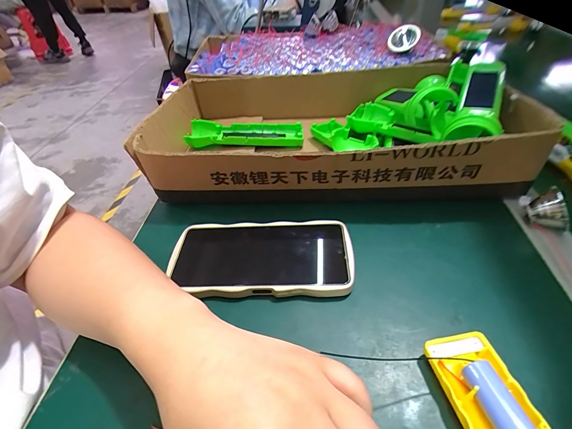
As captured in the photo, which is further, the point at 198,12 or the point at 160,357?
the point at 198,12

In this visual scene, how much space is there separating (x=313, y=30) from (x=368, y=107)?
0.30 meters

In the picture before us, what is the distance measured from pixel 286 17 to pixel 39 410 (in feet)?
2.76

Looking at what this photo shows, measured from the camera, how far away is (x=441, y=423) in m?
0.19

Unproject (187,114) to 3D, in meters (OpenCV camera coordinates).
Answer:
(-0.147, -0.149, 0.448)

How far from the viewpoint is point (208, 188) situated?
339mm

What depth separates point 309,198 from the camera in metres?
0.34

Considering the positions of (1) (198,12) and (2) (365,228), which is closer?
(2) (365,228)

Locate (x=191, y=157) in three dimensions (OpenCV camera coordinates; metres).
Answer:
(-0.096, -0.058, 0.304)

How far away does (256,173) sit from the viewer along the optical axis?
0.32m

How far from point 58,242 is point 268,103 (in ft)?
1.14

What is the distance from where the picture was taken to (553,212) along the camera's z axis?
27.8cm

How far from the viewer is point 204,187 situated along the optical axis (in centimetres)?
33.7

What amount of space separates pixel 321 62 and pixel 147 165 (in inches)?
13.80

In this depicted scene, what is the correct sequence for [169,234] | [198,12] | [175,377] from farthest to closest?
[198,12], [169,234], [175,377]

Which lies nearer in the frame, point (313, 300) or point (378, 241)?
point (313, 300)

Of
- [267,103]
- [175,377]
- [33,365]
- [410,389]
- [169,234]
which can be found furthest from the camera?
[267,103]

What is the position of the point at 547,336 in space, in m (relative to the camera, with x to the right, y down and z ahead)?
(0.196, 0.091, 0.227)

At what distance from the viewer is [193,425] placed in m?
0.13

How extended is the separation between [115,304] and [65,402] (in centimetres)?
9.5

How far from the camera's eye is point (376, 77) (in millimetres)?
423

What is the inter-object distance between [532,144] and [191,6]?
1.14 meters

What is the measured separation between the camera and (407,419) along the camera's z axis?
193 mm
